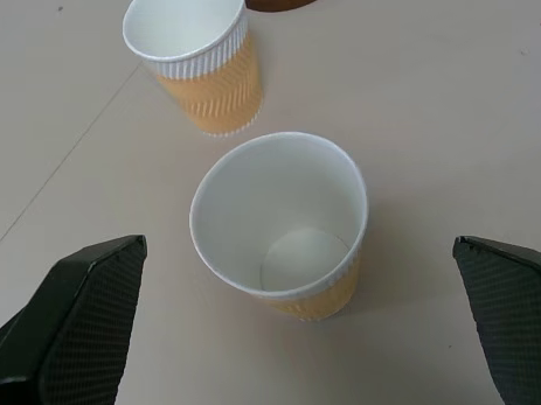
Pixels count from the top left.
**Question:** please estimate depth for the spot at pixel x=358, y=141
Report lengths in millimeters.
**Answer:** 295 mm

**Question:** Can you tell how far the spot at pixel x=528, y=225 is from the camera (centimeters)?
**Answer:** 24.7 cm

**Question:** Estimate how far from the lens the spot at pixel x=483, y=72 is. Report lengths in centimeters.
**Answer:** 29.4 cm

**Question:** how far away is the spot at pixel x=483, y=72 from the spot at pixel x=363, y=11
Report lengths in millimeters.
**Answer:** 101 mm

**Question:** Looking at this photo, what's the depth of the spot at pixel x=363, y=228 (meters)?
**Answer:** 0.183 m

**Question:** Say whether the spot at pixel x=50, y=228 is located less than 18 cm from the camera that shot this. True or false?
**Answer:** false

